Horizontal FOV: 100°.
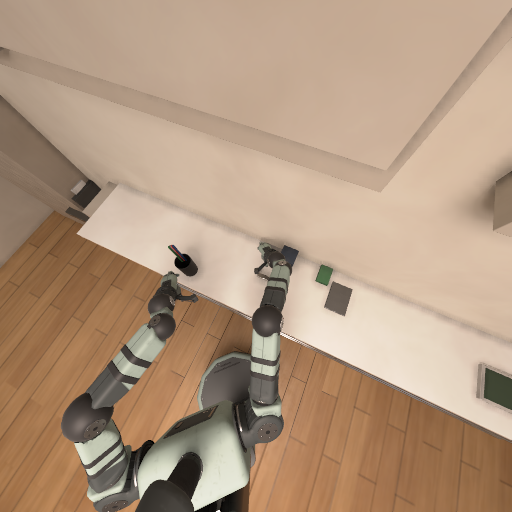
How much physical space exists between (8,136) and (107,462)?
4.859 ft

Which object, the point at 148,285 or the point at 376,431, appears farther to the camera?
the point at 148,285

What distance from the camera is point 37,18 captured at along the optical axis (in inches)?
15.03

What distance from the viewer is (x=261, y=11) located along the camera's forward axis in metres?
0.247

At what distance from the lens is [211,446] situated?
21.91 inches

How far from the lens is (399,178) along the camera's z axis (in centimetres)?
49.7

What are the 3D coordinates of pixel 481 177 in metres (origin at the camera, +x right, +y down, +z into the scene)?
(0.449, -0.156, 0.422)

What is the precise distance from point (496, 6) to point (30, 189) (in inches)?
98.99

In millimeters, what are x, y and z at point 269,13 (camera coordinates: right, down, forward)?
(16, -280, 245)

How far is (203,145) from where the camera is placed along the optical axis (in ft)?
2.246

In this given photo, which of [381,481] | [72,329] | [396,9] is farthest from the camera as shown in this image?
[72,329]

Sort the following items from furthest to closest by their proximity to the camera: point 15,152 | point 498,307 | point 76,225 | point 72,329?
point 76,225 > point 72,329 > point 15,152 > point 498,307

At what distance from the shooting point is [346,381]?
5.598ft

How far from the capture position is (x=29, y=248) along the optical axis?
7.027 ft

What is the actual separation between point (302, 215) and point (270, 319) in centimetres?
41.0

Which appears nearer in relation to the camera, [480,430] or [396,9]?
[396,9]

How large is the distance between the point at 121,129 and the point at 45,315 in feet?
6.682

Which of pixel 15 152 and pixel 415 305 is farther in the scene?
pixel 15 152

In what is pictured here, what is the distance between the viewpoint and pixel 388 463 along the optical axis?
1520mm

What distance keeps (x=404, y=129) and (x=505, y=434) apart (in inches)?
50.77

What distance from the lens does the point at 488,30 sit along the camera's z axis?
0.193 m

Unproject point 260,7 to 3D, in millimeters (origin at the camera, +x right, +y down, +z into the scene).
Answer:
(5, -286, 244)

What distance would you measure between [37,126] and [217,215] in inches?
40.58
